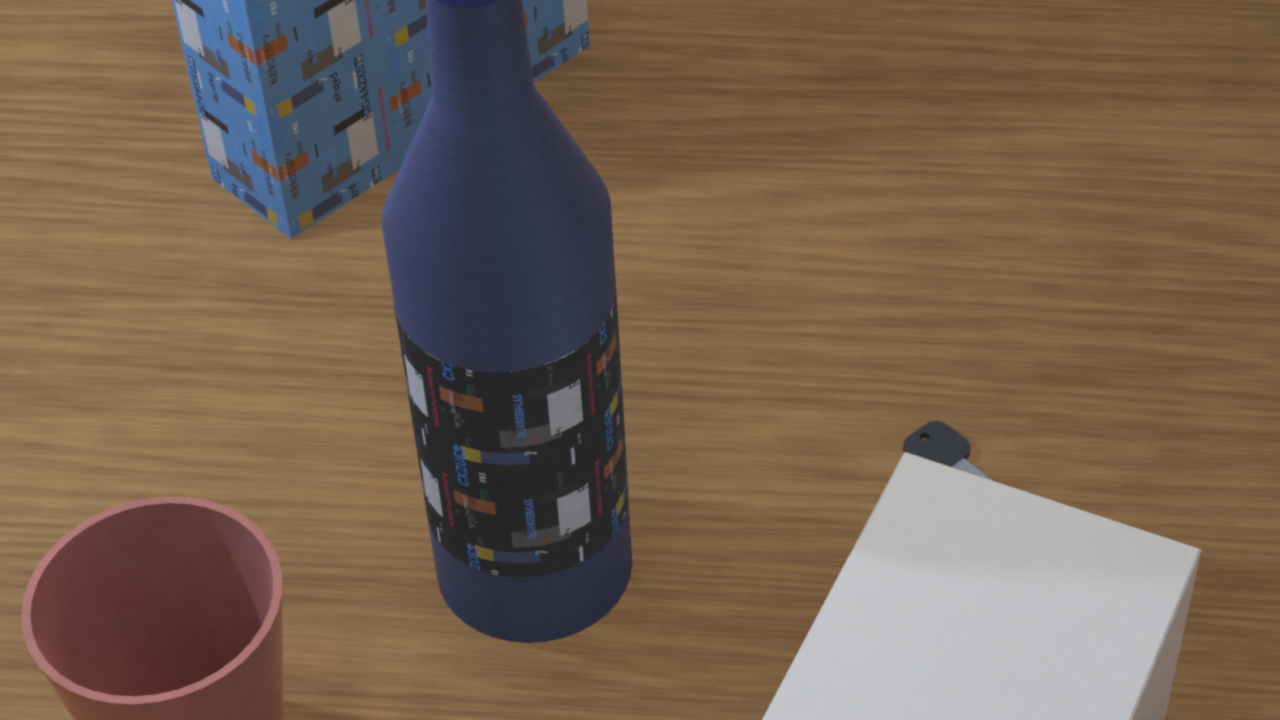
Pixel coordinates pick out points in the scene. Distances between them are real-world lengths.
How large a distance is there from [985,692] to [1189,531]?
20.0cm

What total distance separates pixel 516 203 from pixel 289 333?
286 mm

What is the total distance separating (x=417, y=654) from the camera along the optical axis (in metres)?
0.903

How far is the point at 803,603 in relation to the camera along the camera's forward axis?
91.3 centimetres

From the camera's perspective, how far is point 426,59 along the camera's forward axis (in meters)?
1.060

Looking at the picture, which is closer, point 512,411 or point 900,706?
point 900,706

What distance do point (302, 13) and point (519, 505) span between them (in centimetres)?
25.9

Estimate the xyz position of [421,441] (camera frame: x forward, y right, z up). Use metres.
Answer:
(0.850, -0.077, -0.029)

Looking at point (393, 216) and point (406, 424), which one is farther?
point (406, 424)

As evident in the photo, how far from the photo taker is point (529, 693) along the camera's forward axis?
2.916ft

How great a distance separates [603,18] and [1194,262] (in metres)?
0.310

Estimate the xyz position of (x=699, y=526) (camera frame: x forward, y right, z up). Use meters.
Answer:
(0.940, 0.023, -0.065)

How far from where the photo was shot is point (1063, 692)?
0.762m

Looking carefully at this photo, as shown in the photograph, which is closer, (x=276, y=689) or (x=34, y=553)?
(x=276, y=689)

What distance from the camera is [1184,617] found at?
0.819m

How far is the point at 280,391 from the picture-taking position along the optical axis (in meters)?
0.997

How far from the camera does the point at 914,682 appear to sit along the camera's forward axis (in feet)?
2.514
